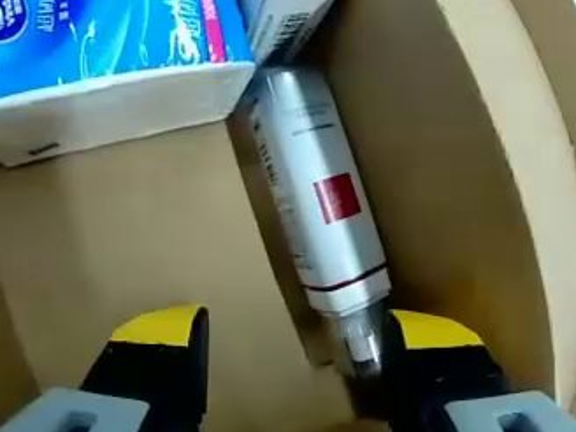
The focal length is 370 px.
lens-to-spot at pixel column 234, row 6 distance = 0.098 m
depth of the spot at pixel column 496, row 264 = 0.090 m
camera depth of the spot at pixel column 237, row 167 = 0.148 m
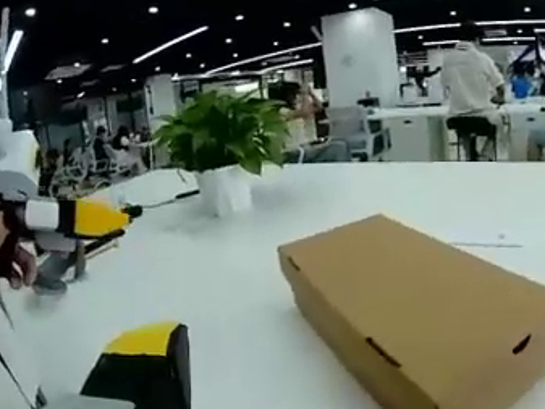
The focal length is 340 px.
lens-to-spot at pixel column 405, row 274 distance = 0.303 m
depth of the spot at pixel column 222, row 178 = 0.866 m
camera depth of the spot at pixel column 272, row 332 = 0.405 m
